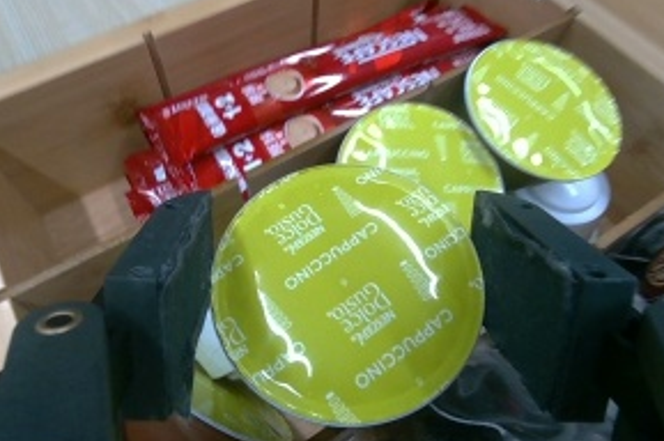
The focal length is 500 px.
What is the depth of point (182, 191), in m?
0.18
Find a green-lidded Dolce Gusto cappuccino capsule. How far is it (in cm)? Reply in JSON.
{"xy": [412, 141], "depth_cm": 15.3}
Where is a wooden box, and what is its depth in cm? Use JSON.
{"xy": [26, 141], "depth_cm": 18.0}
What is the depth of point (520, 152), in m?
0.15
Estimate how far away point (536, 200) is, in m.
0.18
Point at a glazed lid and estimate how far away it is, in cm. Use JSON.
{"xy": [348, 297], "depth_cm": 8.3}
